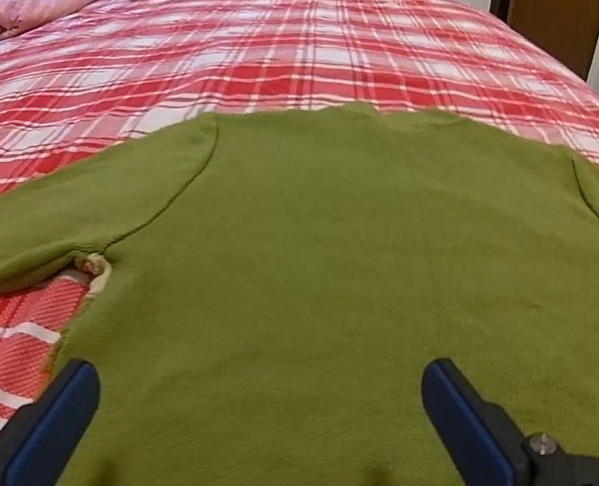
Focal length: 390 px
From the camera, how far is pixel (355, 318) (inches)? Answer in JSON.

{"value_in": 7.4}

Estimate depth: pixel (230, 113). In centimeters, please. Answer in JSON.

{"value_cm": 35.6}

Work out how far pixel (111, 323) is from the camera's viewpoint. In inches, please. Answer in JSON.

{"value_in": 6.7}

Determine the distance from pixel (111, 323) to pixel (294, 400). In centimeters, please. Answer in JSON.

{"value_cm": 9.5}

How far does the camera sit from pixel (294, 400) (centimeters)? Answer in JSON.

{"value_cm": 15.6}

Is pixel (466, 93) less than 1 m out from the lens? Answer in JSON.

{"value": true}

